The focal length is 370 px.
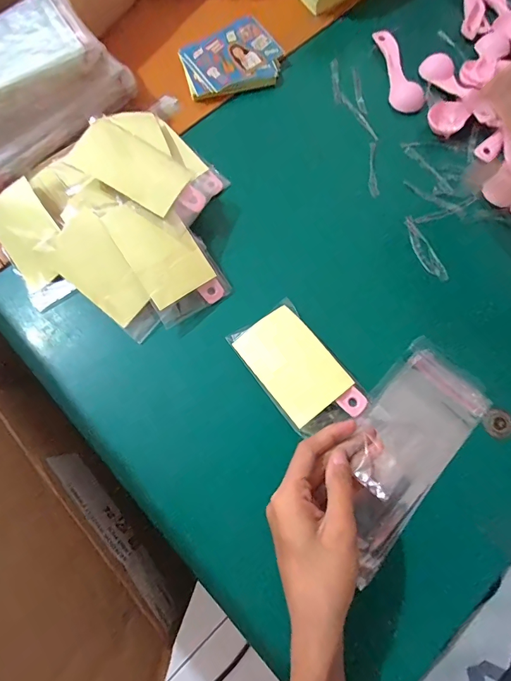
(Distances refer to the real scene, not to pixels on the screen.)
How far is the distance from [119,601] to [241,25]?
561 millimetres

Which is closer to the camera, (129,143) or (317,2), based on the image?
(129,143)

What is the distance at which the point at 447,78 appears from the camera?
403mm

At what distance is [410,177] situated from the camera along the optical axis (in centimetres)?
37.6

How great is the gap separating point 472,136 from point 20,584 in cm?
53.5

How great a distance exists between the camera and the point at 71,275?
32.1cm

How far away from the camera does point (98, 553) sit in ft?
0.981

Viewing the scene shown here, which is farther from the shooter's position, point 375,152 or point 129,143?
point 375,152

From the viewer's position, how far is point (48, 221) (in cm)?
33.0

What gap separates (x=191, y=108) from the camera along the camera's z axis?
395 mm

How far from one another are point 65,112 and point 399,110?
337 mm

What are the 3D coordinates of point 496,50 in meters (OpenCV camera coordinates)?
(0.263, -0.318, 0.403)

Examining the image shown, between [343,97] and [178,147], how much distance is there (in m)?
0.189

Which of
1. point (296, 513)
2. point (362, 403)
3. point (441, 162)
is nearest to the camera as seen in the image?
point (296, 513)

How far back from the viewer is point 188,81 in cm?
39.4

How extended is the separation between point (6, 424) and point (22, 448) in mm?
26

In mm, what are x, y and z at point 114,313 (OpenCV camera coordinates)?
(-126, -24, 328)

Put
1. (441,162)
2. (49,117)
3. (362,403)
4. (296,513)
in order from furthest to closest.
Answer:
1. (441,162)
2. (49,117)
3. (362,403)
4. (296,513)

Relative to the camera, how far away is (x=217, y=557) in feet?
0.961

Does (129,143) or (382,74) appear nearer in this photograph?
(129,143)

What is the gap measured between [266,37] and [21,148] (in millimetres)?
280

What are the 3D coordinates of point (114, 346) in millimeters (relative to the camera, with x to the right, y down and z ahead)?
(-128, 5, 333)

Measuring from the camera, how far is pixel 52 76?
1.038 ft
